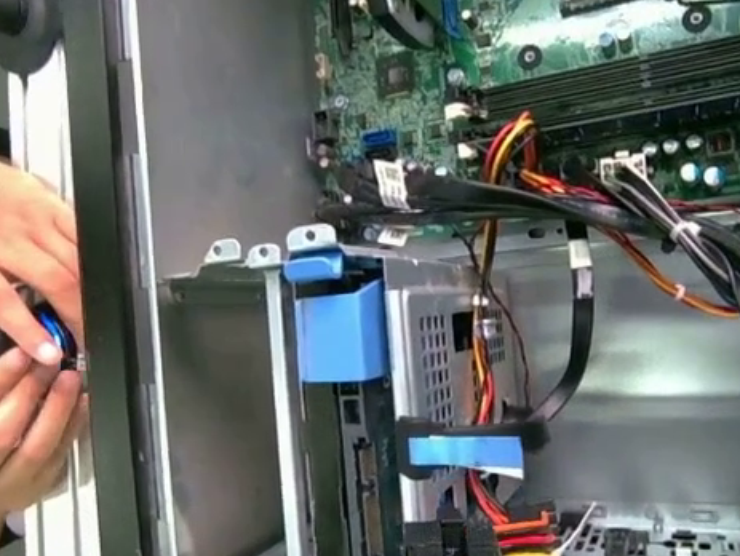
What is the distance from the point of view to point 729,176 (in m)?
0.265

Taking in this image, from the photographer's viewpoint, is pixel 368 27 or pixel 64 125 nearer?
pixel 368 27

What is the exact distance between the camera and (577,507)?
0.305m

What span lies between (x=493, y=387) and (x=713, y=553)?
0.116m

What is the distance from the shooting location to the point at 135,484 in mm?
206

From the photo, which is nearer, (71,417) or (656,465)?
(656,465)

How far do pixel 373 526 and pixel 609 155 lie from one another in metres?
0.190

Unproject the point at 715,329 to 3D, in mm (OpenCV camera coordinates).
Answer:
(160, 24, 281)

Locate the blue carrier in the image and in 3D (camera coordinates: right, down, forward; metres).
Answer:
(338, 326), at (-0.009, 0.015, 0.191)

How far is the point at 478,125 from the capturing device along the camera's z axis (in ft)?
1.016

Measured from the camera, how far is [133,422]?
0.682 feet

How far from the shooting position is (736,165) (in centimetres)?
26.4

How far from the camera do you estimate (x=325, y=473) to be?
198mm

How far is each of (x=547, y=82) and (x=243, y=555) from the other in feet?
0.822

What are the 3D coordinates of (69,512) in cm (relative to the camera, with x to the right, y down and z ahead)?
(-22.1, 17.3, 47.4)

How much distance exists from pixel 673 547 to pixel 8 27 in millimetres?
542

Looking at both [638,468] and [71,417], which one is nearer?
[638,468]

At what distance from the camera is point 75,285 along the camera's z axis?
43.2cm
